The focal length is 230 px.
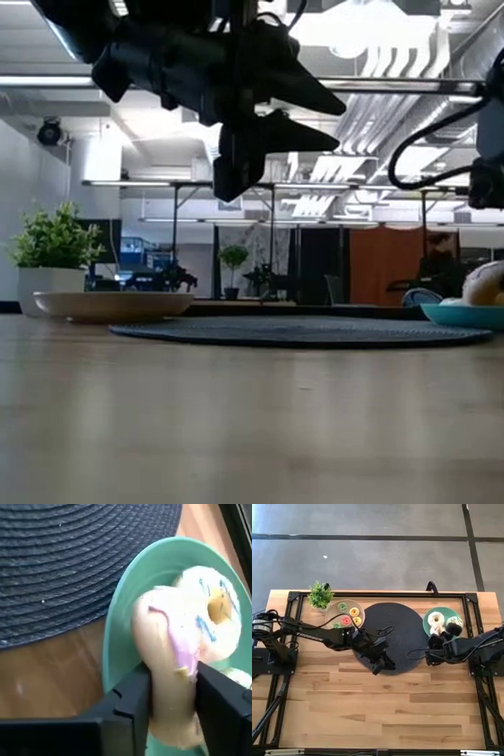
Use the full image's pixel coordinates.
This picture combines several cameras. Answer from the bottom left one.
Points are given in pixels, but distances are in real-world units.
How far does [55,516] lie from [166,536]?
4.09 inches

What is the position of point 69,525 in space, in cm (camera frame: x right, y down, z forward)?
(-3.7, -6.9, 15.4)

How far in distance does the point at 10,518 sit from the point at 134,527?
93mm

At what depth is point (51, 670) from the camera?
136 mm

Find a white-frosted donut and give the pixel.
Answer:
(192, 624)

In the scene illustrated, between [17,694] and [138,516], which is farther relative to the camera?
[138,516]

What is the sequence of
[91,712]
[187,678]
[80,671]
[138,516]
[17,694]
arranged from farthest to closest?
1. [138,516]
2. [80,671]
3. [17,694]
4. [187,678]
5. [91,712]

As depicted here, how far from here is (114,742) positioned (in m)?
0.041

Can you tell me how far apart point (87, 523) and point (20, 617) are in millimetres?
81

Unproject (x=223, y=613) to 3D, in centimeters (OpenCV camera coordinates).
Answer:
(5.9, -1.0, 13.3)

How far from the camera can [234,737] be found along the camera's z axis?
0.195 ft

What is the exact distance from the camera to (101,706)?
0.064 metres

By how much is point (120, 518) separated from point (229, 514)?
0.185m

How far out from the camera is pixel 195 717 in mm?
90

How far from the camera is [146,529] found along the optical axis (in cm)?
19.8

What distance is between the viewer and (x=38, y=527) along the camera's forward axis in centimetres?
14.2

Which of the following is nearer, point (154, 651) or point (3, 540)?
point (154, 651)

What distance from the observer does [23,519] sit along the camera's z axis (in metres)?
0.138

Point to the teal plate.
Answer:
(117,624)
